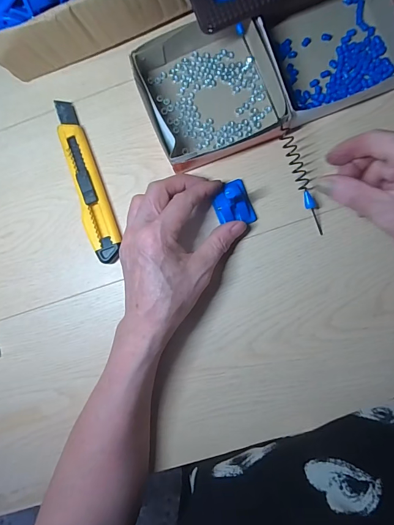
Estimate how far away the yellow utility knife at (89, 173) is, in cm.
35.6
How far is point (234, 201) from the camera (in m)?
0.330
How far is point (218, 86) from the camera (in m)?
0.317
